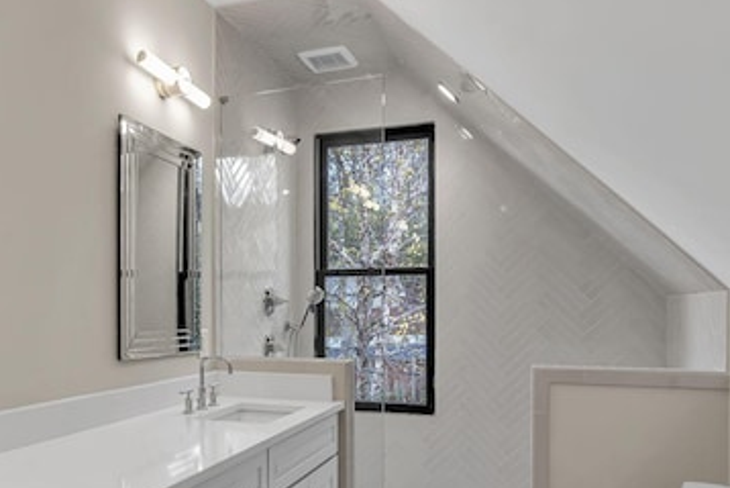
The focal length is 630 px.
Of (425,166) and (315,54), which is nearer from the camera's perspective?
(315,54)

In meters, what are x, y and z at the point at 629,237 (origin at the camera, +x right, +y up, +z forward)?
(1.09, 0.01, 2.83)

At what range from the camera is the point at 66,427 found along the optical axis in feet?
5.85

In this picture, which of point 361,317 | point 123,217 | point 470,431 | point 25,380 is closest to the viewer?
point 25,380

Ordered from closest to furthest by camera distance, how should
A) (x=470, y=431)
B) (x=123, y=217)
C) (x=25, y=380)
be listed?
(x=25, y=380) → (x=123, y=217) → (x=470, y=431)

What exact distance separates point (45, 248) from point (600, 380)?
6.30 feet

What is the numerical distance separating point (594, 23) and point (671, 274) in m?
1.76

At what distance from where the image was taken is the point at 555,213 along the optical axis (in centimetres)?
353

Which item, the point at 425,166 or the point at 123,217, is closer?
the point at 123,217

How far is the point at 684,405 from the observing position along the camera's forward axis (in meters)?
2.25

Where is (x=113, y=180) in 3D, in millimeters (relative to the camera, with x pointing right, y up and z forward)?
(-883, 219, 2157)

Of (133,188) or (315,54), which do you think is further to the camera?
(315,54)

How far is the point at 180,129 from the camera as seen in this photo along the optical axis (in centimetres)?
261

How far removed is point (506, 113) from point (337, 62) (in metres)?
0.97

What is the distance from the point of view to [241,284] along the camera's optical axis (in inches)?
115

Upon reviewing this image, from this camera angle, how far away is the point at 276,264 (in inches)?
121

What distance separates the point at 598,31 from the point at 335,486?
1864 mm

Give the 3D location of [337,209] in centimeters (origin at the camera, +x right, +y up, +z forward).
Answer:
(-14, 16, 306)

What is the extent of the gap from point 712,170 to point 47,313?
1736 millimetres

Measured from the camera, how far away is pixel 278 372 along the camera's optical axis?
265cm

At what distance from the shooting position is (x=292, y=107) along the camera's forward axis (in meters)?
3.13

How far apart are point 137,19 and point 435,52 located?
3.94ft

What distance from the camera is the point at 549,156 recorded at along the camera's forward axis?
2.70 m
